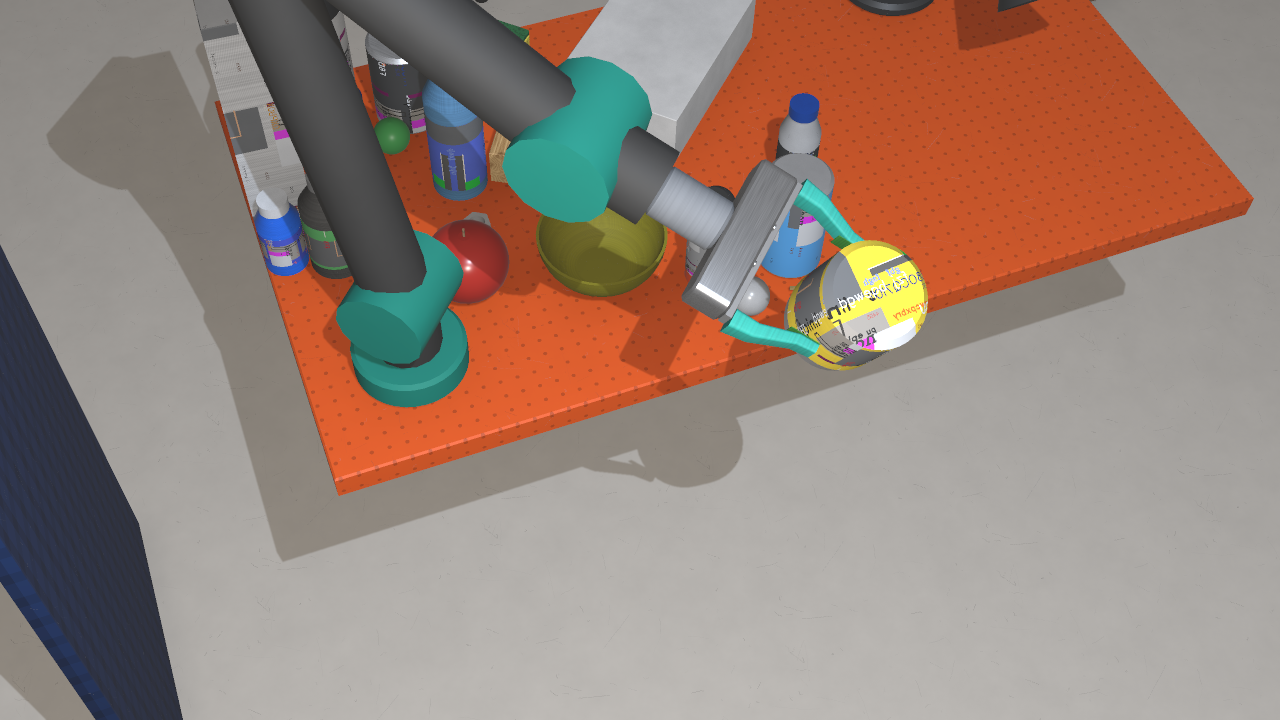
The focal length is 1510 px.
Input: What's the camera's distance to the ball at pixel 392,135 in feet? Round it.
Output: 5
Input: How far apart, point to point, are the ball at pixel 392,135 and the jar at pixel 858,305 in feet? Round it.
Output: 2
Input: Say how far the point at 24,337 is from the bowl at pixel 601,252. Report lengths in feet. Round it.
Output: 2
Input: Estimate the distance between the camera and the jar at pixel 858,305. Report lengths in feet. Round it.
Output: 4
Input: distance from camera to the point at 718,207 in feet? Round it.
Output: 4
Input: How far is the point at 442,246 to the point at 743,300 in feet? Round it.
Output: 1
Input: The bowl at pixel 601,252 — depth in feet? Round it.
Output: 5
